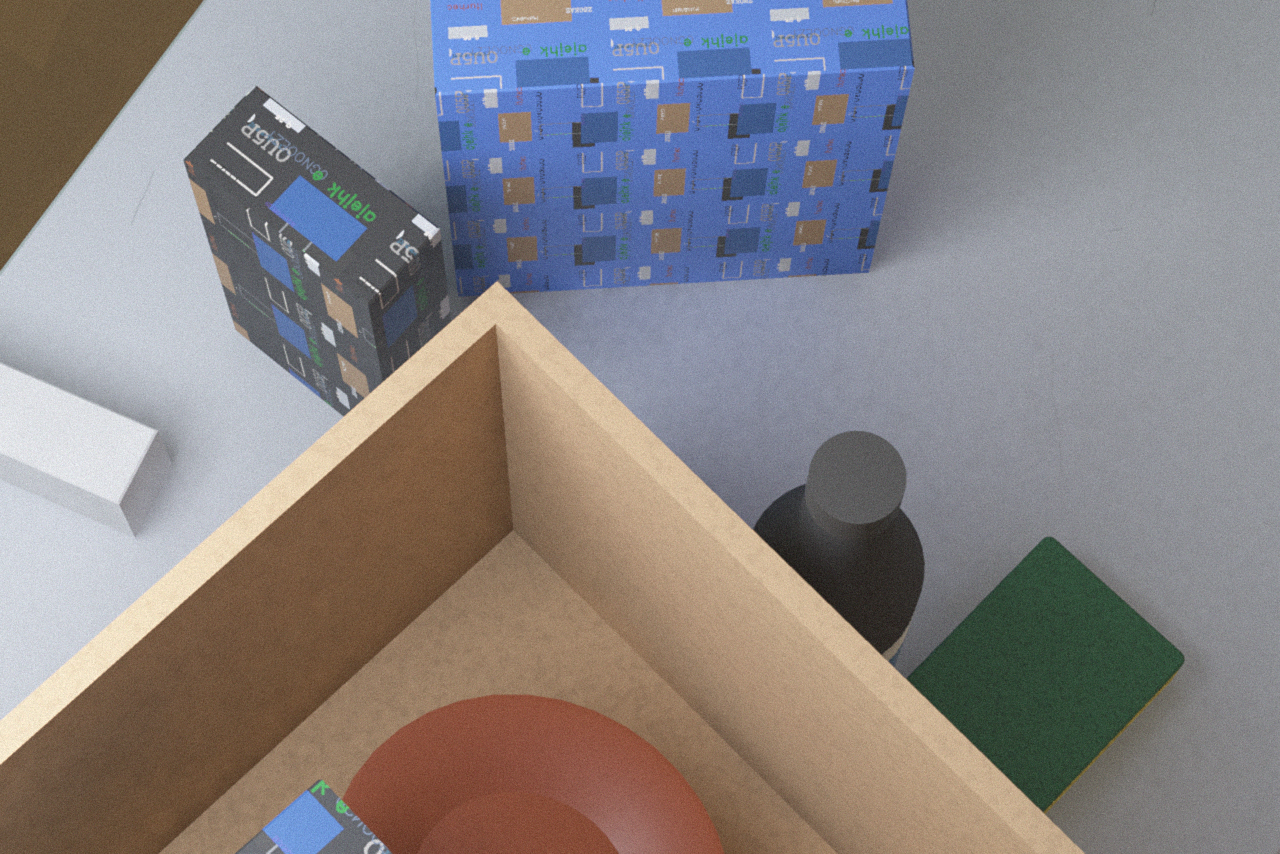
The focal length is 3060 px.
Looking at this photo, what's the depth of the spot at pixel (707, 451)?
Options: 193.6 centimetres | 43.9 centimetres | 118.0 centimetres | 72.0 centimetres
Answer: 118.0 centimetres
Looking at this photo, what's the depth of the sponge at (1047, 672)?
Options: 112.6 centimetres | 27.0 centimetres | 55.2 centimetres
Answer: 112.6 centimetres
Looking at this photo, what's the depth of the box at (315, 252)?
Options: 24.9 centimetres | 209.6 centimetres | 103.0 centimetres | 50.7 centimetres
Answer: 103.0 centimetres
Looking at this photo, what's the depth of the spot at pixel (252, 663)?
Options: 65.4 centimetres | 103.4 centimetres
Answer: 103.4 centimetres
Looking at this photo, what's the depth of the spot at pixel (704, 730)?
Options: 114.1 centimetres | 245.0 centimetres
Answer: 114.1 centimetres
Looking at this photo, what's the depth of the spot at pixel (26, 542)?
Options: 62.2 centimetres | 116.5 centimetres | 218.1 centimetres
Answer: 116.5 centimetres
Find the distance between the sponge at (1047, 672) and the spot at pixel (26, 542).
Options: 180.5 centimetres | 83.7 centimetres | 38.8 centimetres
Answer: 38.8 centimetres
